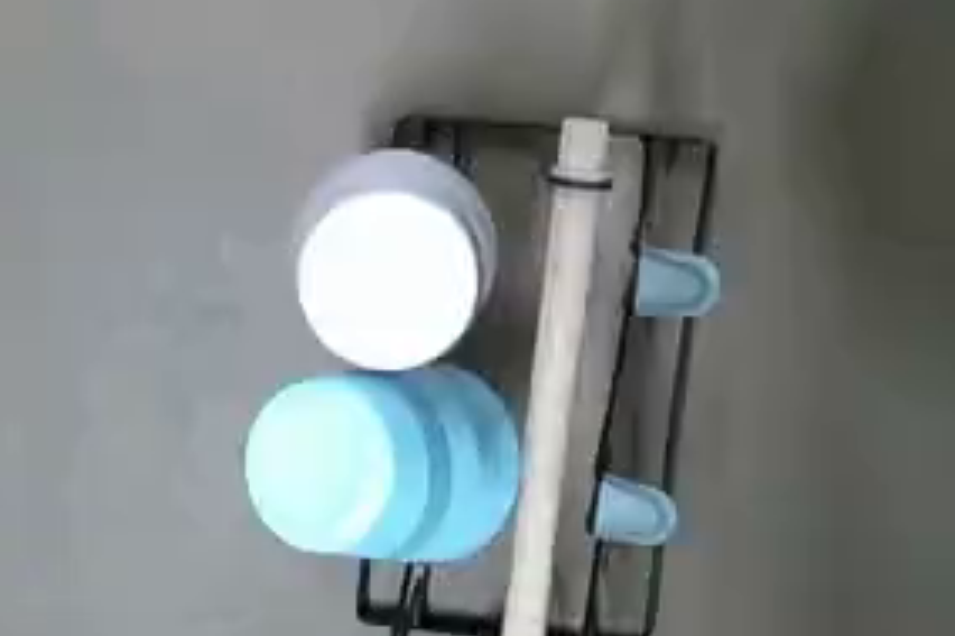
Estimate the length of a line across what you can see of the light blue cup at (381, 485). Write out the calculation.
True size ≈ 6.1 cm
Edge pixels: (381, 375), (381, 560)
Size in the image = 560 - 375 = 185 px
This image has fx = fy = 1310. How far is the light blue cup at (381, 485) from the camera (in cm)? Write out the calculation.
Depth = focal length * true size / size in the image = 1310 * 6.1 / 185 = 43.2 cm
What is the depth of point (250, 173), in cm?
56.9
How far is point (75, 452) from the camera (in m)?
0.60
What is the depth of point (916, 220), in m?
0.54
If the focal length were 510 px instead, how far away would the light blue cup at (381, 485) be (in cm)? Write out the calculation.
Depth = focal length * true size / size in the image = 510 * 6.1 / 185 = 16.8 cm
